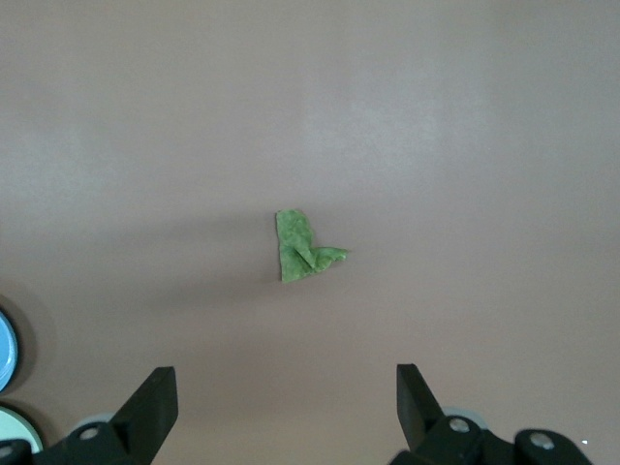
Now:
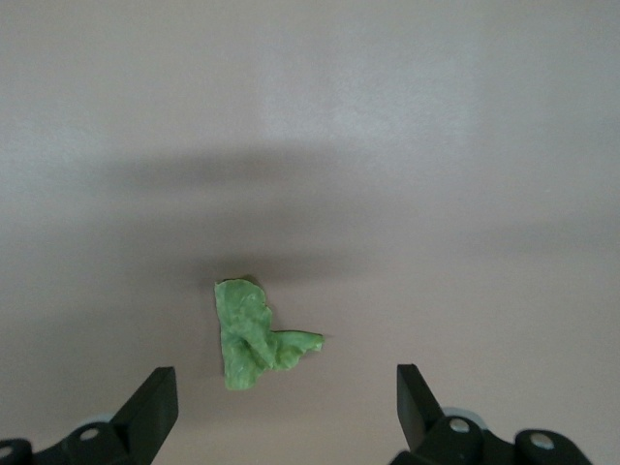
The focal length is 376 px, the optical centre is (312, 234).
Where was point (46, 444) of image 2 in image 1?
[161, 329]
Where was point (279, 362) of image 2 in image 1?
[317, 265]
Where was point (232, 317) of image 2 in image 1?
[288, 233]
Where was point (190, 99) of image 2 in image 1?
[263, 97]
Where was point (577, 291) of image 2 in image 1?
[517, 216]
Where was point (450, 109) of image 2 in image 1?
[422, 99]
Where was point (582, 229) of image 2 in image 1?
[515, 173]
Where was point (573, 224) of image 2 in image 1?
[509, 170]
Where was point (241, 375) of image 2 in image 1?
[294, 271]
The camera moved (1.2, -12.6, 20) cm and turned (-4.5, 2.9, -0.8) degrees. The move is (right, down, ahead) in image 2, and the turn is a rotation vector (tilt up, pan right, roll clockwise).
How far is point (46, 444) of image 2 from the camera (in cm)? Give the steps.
Match in image 1: (161, 329)
Lens distortion: small
Corrected for the turn = (161, 329) rotated by (4.5, -2.9, 0.8) degrees = (140, 298)
Disparity in y = 298 - 444 = -146 px
Pixels from centre = 298 - 234 = 64 px
Depth = (focal length * move down - pixels from centre * move ahead) / disparity = (376 * (-12.6) - 64 * 20) / (-146) = (-4737.6 - 1280) / (-146) = -6017.6 / (-146) = 41.2 cm
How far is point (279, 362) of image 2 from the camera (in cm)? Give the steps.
Match in image 1: (317, 265)
Lens distortion: small
Corrected for the turn = (317, 265) rotated by (4.5, -2.9, 0.8) degrees = (298, 235)
Disparity in y = 235 - 362 = -127 px
Pixels from centre = 235 - 234 = 1 px
Depth = (focal length * move down - pixels from centre * move ahead) / disparity = (376 * (-12.6) - 1 * 20) / (-127) = (-4737.6 - 20) / (-127) = -4757.6 / (-127) = 37.5 cm
